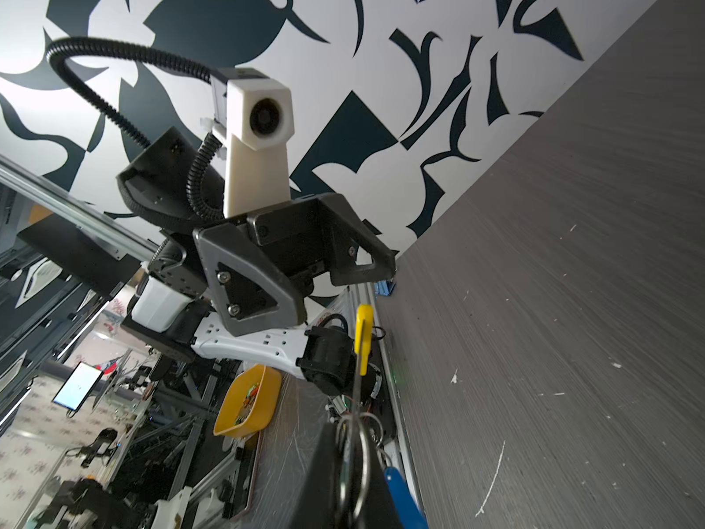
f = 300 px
Is pixel (695, 278) nearer to the point the photo was taken from than pixel (345, 50)? Yes or no?
yes
Of pixel (342, 512) and pixel (137, 262), which sits deeper in the scene?
pixel (137, 262)
Find the distance between pixel (345, 50) and pixel (689, 328). Report lengths in mm. Number only.
586
Judging from the image, how far is pixel (137, 262) from pixel (553, 482), in mm? Number only.
944
Depth of pixel (73, 169) from the viewer, in mm? Number only.
597
what is distance of pixel (553, 482) to the camera
Report lengths in mm. Number only.
282
